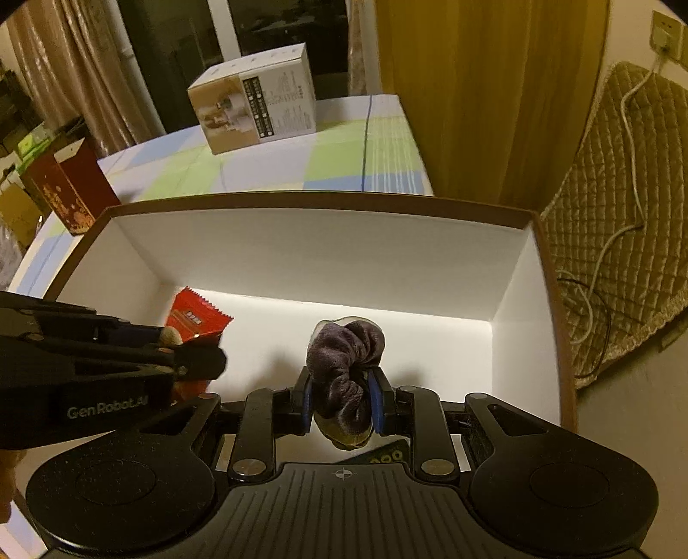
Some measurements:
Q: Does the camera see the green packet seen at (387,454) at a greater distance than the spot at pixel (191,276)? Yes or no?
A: No.
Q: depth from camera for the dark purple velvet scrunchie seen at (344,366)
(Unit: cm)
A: 13.0
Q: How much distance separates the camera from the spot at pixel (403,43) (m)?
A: 0.446
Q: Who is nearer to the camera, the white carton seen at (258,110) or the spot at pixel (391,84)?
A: white carton seen at (258,110)
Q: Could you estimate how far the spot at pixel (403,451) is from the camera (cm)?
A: 19.7
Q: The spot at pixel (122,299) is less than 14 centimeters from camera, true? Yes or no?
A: No.
